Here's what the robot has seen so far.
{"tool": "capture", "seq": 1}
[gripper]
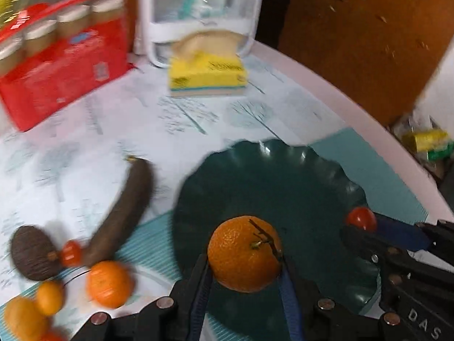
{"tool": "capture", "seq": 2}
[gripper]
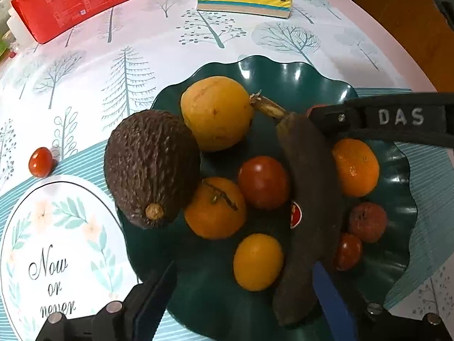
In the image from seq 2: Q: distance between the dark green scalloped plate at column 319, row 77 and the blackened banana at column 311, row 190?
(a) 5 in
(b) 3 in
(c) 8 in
a
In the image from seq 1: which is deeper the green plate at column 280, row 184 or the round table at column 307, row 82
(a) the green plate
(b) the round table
b
